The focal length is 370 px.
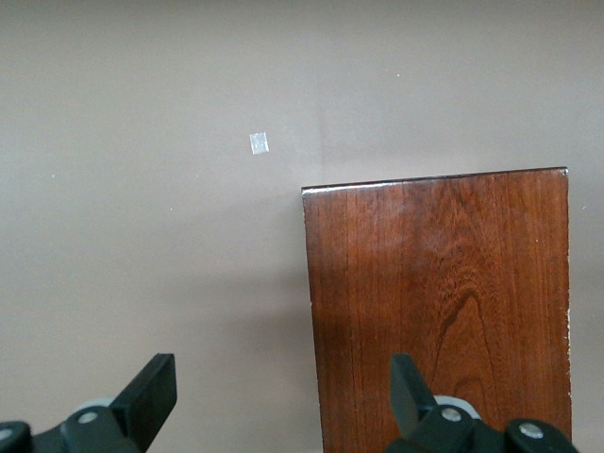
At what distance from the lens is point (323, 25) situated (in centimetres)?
52.9

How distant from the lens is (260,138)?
0.543 metres

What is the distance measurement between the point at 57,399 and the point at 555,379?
692 millimetres

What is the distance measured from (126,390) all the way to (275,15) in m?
0.545

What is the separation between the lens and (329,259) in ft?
1.150

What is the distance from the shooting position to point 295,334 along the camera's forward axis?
0.571 meters

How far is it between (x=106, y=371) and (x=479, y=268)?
0.564 m

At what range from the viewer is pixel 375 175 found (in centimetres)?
55.1

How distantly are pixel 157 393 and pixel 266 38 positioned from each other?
52.2 centimetres

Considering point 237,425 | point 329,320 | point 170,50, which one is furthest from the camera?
point 237,425

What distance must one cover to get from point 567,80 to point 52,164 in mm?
781

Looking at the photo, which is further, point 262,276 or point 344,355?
point 262,276

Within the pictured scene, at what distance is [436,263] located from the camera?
1.159 ft

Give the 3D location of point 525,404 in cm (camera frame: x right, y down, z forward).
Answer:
(22.5, 17.7, 36.9)

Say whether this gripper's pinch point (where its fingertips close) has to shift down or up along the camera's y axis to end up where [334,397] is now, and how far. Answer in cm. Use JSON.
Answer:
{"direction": "down", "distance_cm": 10.5}

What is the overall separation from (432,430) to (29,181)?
0.647m

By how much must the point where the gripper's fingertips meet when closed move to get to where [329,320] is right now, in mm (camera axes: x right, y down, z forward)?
(35, 25, 192)

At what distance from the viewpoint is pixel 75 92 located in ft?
1.754

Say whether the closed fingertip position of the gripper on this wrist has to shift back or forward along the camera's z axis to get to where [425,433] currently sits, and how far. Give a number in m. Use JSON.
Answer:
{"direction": "back", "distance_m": 0.065}

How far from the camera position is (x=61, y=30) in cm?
52.6

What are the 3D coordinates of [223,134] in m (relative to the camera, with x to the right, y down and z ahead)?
(-0.121, -0.143, 0.542)

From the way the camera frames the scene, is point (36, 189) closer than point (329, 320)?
No

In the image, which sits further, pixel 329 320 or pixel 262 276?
pixel 262 276

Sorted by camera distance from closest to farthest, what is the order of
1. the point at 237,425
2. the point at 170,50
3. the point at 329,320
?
the point at 329,320 < the point at 170,50 < the point at 237,425

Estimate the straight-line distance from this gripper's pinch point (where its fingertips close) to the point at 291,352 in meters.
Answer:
0.430

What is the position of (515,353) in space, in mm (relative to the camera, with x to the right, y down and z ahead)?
(212, 123, 364)

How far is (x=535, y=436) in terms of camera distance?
9.3 centimetres
